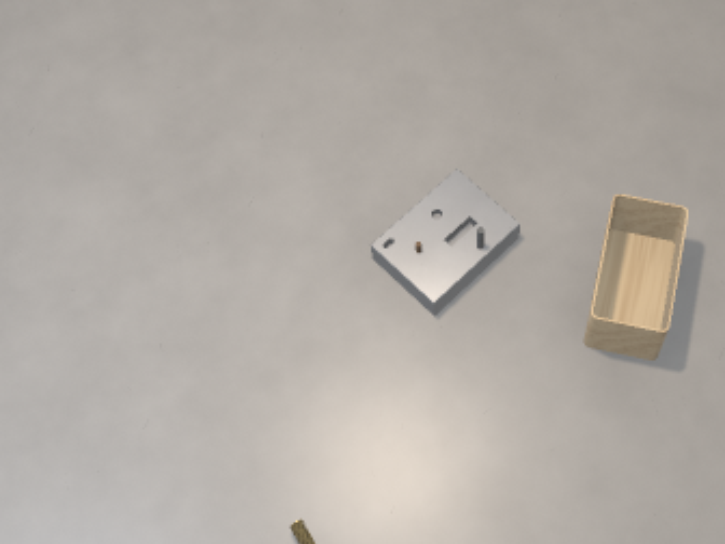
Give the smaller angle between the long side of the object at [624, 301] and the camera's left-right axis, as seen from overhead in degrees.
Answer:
~76 deg
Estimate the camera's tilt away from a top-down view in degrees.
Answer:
~24 deg
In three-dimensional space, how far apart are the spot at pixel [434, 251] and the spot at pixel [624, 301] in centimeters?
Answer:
~14.2 cm
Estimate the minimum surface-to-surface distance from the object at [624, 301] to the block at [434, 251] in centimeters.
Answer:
~6.1 cm
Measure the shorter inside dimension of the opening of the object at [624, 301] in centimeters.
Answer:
~5.1 cm
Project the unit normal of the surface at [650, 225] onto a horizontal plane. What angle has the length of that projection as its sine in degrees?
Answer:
~89 deg
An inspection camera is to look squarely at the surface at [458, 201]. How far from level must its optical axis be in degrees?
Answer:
~90 deg
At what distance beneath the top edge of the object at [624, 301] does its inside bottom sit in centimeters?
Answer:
~5.4 cm
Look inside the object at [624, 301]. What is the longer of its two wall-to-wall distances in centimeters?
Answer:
~9.3 cm
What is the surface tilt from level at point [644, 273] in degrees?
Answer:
~0 deg
